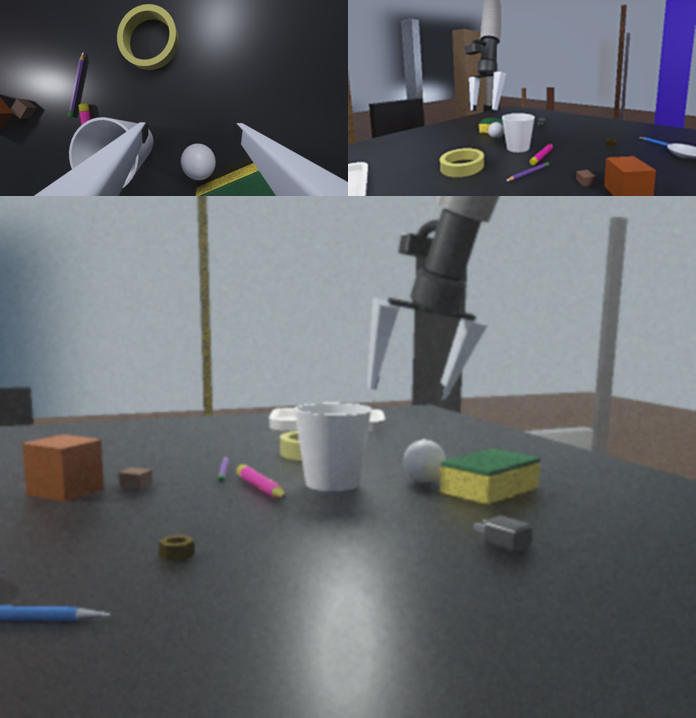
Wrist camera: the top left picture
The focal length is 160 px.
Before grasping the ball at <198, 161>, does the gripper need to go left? no
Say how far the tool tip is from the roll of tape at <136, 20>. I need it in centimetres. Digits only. 21.4
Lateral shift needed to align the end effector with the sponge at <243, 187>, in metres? right: 0.073
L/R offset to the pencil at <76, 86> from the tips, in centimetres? left: 19.7
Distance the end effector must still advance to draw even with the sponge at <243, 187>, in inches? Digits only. 1.0
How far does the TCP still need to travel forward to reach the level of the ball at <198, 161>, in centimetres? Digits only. 3.3
